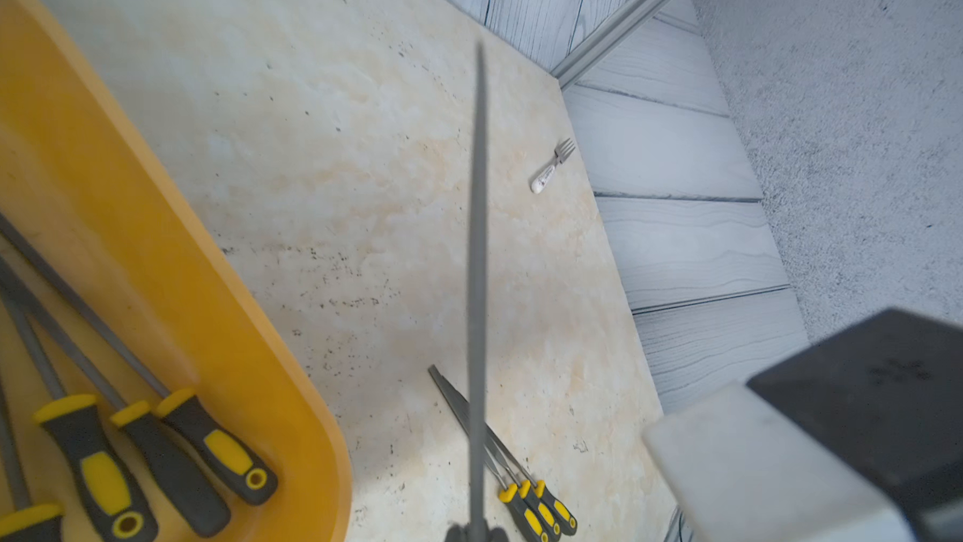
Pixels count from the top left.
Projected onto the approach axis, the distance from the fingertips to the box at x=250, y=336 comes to 6 cm.
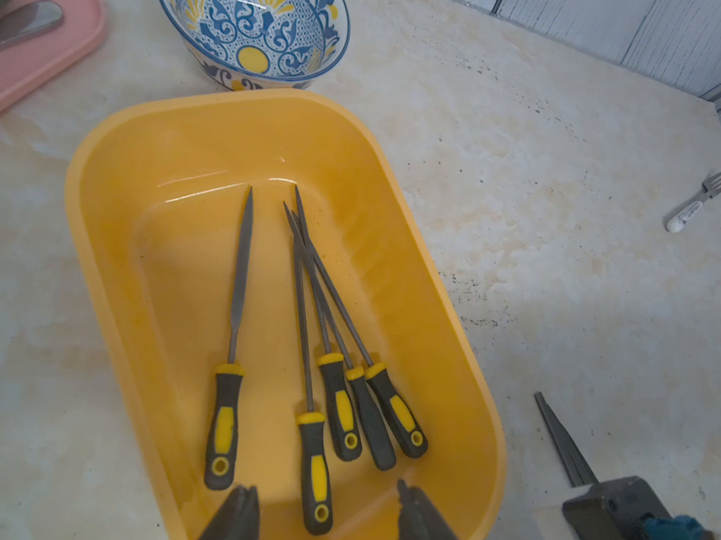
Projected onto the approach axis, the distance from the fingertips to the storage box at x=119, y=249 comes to 12 cm.
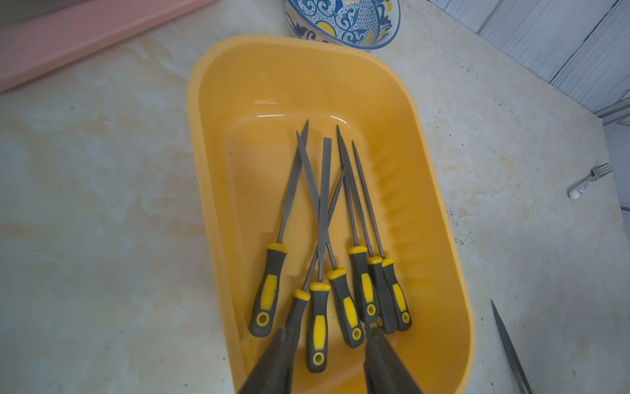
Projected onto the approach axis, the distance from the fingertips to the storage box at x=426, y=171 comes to 11 cm.
